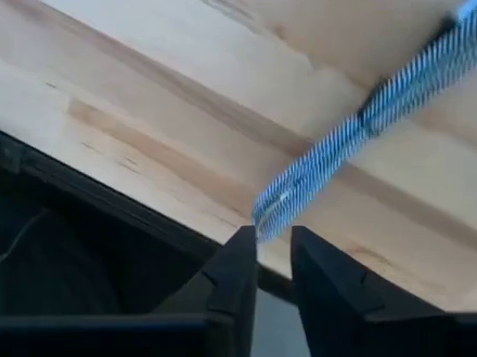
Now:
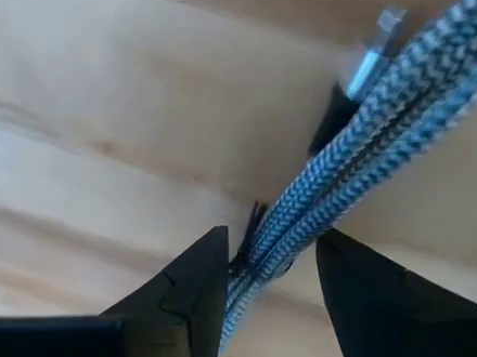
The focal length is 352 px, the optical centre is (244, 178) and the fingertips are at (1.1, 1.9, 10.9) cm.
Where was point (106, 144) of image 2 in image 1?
[278, 28]
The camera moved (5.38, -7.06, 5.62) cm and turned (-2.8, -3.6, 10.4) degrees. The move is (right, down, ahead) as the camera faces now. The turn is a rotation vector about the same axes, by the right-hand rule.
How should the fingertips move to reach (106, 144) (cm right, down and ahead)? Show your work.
Same point in image 1: (278, 28)
Lens distortion: small
With the camera's turn undone = (278, 28) rotated by (2.8, 3.6, -10.4) degrees = (271, 1)
Parallax in x = 271 - 106 = 165 px
Pixels from centre = 271 - 244 = 27 px
Depth = (focal length * move right - pixels from centre * move ahead) / parallax = (352 * 5.38 - 27 * 5.62) / 165 = (1893.76 - 151.74) / 165 = 1742.02 / 165 = 10.6 cm
Right of the camera = (x - centre x) * depth / focal length = (106 - 244) * 10.6 / 352 = -4.2 cm
Down from the camera = (y - centre y) * depth / focal length = (144 - 178) * 10.6 / 352 = -1.0 cm
From the fingertips = (right, down, depth) - fingertips = (-4.2, -1.0, 10.6) - (1.1, 1.9, 10.9) = (-5.3, -2.9, -0.3) cm
Would closing now pinch that exact spot? no
